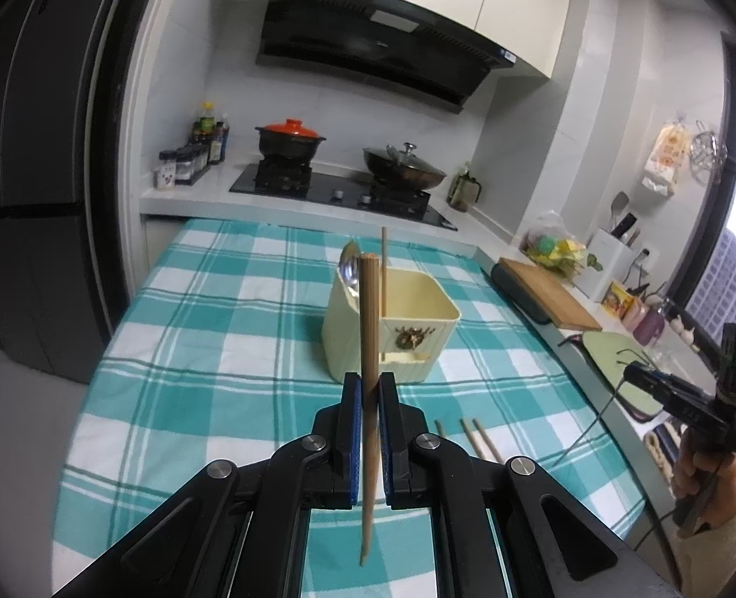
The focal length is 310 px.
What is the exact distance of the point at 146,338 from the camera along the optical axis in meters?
0.360

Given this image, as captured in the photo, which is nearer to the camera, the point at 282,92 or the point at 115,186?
the point at 115,186

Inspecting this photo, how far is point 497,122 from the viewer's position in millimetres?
1160

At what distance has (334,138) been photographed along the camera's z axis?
1.193 m

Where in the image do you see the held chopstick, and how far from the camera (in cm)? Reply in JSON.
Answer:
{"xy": [369, 372], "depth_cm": 10.4}

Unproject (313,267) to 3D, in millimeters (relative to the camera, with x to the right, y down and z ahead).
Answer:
(-119, -69, 660)

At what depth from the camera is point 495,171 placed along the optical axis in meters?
1.191

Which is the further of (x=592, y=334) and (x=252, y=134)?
(x=252, y=134)

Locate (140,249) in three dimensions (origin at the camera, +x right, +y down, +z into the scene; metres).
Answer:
(-0.639, -0.143, 0.683)

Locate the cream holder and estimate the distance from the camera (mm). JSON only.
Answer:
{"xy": [394, 333], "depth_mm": 372}

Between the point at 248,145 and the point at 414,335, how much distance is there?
116.2 cm

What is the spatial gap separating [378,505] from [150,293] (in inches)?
18.98

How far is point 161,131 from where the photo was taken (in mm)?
636

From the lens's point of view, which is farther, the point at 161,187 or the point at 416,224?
the point at 416,224

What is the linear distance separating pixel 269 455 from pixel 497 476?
0.296 metres

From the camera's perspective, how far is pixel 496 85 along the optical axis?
1138 mm

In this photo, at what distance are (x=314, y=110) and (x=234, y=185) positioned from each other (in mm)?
562

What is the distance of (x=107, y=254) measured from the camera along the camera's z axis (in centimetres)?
61.1

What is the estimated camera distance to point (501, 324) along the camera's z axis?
677 millimetres
